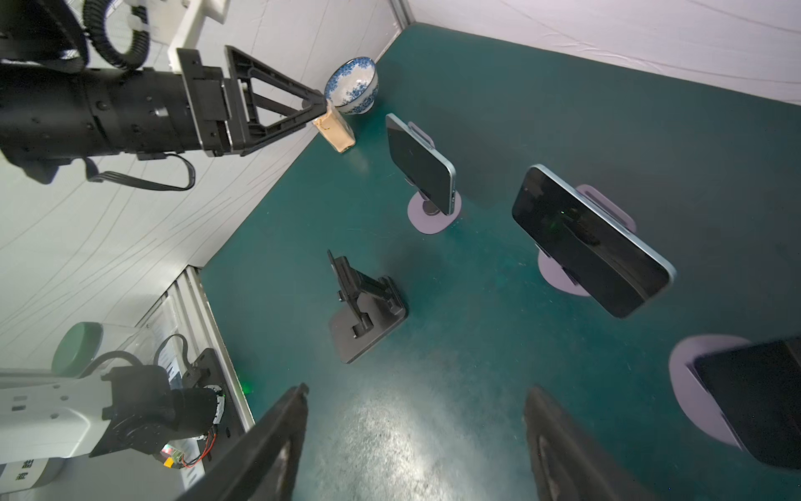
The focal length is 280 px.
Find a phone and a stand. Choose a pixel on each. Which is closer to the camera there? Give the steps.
Phone: at (599, 253), depth ~ 24.9 cm
Stand: at (376, 312), depth ~ 40.1 cm
Depths: 24.9 < 40.1
Closer to the camera: phone
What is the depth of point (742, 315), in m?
0.26
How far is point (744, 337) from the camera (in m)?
0.26
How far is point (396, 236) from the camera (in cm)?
44.8
